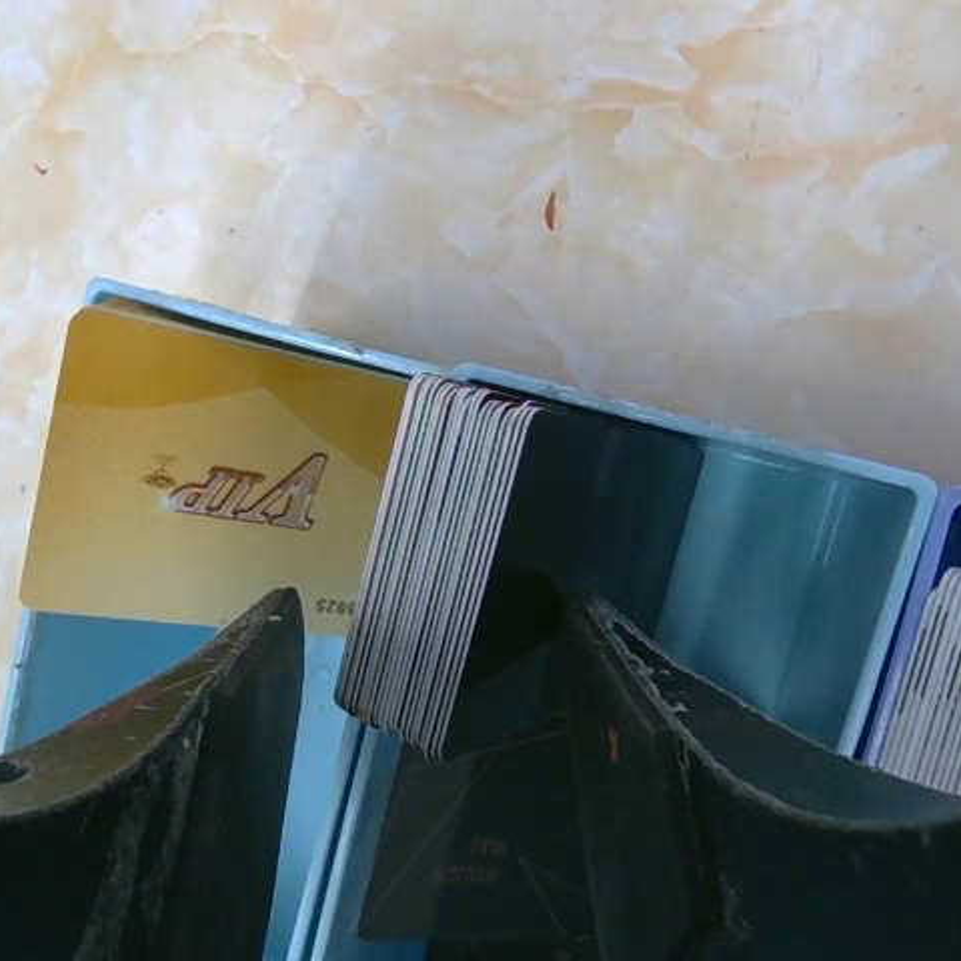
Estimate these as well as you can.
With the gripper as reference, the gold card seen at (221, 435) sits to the left.
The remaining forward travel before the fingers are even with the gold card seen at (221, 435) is 30 mm.
